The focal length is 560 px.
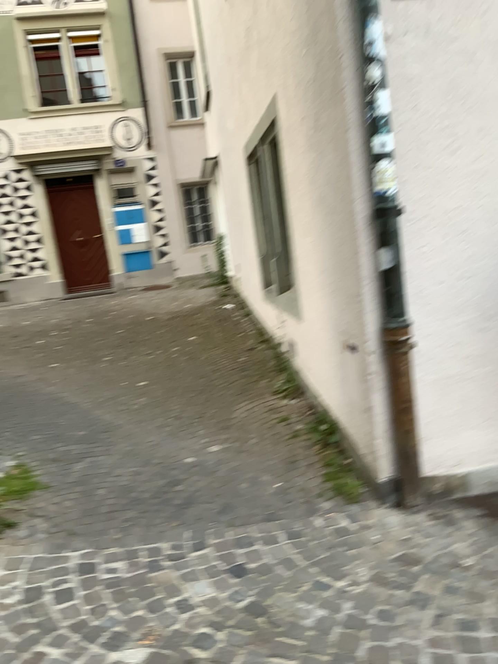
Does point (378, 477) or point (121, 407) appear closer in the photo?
point (378, 477)

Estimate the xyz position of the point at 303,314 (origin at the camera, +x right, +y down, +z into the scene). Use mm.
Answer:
(412, -125, 4285)

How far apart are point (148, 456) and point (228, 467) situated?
1.92 ft

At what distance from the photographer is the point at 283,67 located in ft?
12.2

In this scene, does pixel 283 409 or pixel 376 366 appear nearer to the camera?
pixel 376 366

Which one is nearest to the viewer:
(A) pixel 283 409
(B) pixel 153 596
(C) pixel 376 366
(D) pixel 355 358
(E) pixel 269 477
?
(B) pixel 153 596

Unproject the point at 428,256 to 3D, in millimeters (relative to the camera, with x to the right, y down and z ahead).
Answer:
(857, -353, 2676)

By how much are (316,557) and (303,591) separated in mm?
232

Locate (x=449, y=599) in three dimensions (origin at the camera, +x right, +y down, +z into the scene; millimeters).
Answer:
(737, 998, 2061)

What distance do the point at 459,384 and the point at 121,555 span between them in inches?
70.7

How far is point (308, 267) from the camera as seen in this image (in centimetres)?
382

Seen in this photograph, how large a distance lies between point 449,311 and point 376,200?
2.20ft

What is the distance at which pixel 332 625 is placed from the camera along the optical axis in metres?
1.97

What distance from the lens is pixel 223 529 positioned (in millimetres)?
2645

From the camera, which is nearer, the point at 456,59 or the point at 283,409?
the point at 456,59

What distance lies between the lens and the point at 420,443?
282 centimetres

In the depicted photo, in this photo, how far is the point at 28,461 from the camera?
3596 millimetres

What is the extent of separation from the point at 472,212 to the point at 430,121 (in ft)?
1.54

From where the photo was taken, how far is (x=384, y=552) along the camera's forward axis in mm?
2379

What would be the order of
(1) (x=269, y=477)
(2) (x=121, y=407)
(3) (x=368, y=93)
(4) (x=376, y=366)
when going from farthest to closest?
(2) (x=121, y=407) > (1) (x=269, y=477) > (4) (x=376, y=366) > (3) (x=368, y=93)

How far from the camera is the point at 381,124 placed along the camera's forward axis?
246 centimetres

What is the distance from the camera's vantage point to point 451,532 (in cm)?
251

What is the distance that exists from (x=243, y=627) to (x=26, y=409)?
3.42m
